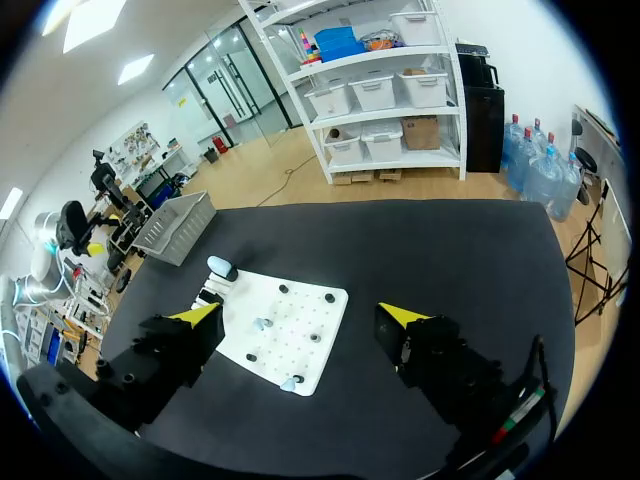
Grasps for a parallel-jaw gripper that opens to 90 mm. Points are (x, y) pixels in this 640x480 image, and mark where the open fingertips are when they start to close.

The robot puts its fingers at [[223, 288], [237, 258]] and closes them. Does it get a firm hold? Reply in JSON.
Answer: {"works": true}

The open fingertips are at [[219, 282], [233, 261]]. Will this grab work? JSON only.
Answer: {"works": true}

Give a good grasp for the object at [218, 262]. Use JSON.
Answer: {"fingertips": [[219, 282], [230, 261]]}

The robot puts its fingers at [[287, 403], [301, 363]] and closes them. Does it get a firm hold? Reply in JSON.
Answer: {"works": true}

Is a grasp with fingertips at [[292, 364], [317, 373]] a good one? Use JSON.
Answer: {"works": false, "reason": "misses"}

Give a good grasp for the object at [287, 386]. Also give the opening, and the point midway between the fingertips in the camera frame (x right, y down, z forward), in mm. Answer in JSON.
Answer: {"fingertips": [[284, 378], [309, 388]], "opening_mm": 36, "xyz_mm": [-13, 185, 213]}

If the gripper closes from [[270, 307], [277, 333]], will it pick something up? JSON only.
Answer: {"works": false, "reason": "slips"}

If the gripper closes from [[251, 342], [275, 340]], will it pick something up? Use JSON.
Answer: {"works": false, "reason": "misses"}

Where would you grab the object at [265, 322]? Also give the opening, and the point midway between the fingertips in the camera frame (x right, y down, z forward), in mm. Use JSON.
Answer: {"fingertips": [[260, 315], [267, 334]], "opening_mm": 35, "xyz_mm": [-65, 137, 293]}

